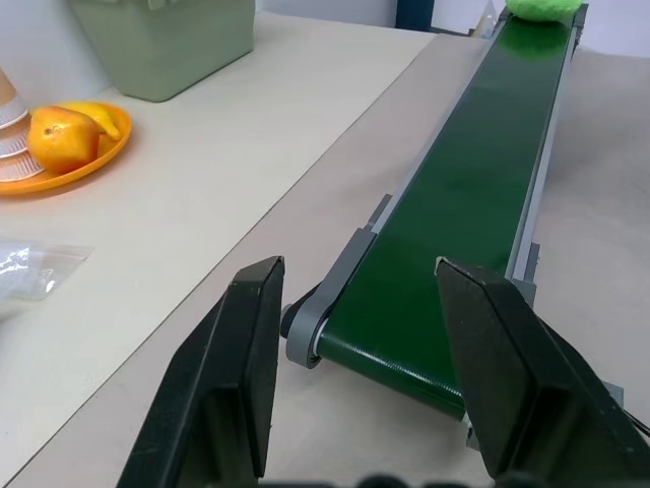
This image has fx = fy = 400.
Query: How much distance separates the camera from the surface at x=543, y=329 (centimeters)?
Result: 6.9
Query: Check if the surface at x=23, y=212 is closer to camera than the surface at x=33, y=367. Answer yes or no.
Result: no
Query: Looking at this photo, what's the depth of the surface at x=26, y=127 (centimeters)?
Result: 41.3
Query: distance camera the surface at x=485, y=339
In centimeters, please.
Result: 7.6
Query: Who's farther from the camera here, the surface at x=194, y=219 or the surface at x=125, y=324?
Result: surface at x=194, y=219
Query: Estimate the real-world distance between the surface at x=26, y=127 and the surface at x=125, y=324. In centimeters, please.
Result: 27.2
